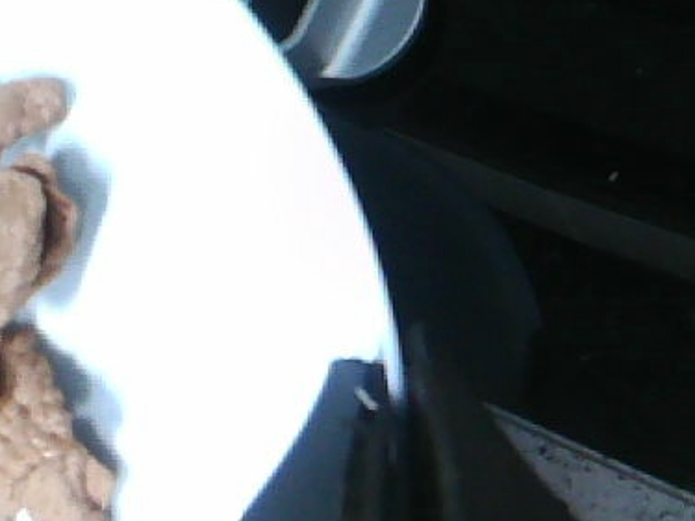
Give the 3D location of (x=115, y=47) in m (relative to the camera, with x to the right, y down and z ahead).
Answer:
(-0.035, -0.032, 0.137)

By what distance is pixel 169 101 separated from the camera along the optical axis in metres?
0.135

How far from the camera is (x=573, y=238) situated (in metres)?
0.201

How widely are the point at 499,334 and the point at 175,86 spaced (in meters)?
0.102

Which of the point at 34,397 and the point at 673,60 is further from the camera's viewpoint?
the point at 673,60

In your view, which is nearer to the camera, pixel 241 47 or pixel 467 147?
pixel 241 47

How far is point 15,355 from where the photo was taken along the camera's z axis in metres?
0.154

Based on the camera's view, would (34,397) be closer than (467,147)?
Yes

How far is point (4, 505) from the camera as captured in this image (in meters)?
0.156

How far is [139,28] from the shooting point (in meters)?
0.133

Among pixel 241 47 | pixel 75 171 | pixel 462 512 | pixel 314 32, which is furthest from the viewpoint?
pixel 314 32

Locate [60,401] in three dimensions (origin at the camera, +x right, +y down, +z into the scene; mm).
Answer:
(-46, 22, 153)

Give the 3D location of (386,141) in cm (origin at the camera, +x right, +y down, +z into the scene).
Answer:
(0.9, -2.8, 21.6)

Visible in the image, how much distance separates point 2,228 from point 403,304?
0.310ft

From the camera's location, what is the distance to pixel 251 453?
0.456 ft

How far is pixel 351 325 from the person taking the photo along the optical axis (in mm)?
121

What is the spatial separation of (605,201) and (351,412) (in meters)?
0.119

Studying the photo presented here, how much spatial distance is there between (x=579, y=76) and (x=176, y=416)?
4.62 inches

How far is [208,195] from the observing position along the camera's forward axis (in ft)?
0.447

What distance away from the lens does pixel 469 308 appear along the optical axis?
0.678 ft

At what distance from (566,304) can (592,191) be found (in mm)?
26

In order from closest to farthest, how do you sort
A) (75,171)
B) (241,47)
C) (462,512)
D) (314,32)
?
(462,512), (241,47), (75,171), (314,32)

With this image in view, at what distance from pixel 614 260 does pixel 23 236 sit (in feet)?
0.395
